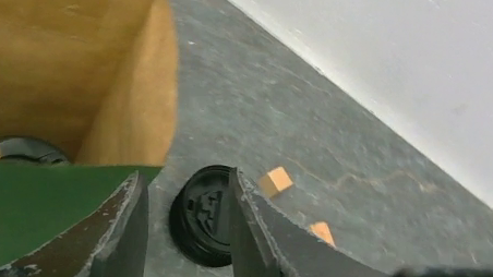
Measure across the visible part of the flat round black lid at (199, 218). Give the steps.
True size ≈ 9.3 cm
Opposite edges: (199, 264), (201, 168)
Apparent size = √((201 - 199)² + (264 - 168)²) = 96 px
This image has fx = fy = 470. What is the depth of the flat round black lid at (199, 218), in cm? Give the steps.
Depth = focal length · true size / apparent size = 470 · 9.3 / 96 = 45.5 cm
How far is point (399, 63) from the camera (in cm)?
68.0
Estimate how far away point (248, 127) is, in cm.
60.2
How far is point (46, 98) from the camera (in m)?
0.329
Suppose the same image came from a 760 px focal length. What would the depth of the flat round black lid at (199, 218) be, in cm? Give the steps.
Depth = focal length · true size / apparent size = 760 · 9.3 / 96 = 73.6 cm
